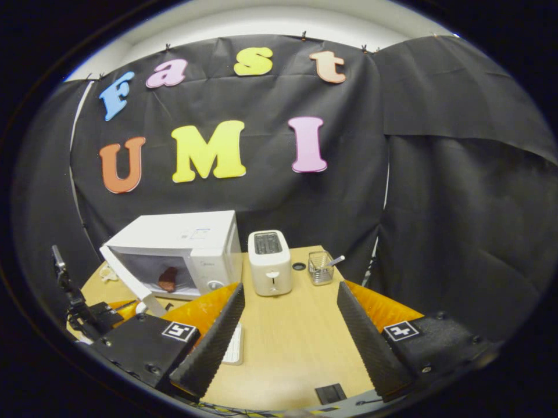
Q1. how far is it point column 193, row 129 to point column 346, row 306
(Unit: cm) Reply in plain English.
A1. The Euclidean distance from point column 193, row 129 to point column 346, row 306 measures 92.3 cm.

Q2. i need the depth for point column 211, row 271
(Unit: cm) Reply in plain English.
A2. In camera coordinates, point column 211, row 271 has a depth of 40.8 cm.

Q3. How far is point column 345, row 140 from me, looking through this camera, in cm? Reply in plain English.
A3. Along the camera's viewing axis, point column 345, row 140 is 83.2 cm out.

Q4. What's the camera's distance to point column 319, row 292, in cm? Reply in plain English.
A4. The z-distance from the camera to point column 319, row 292 is 55.3 cm.

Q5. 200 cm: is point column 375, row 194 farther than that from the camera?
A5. No.

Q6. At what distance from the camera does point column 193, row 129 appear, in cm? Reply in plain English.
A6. Point column 193, row 129 lies at roughly 73.9 cm from the camera.

